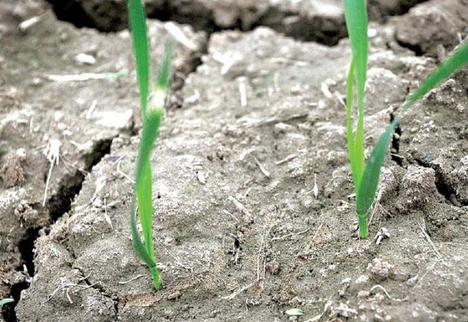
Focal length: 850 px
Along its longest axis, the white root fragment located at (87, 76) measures 4.1cm.
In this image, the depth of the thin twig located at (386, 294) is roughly 30.2cm.
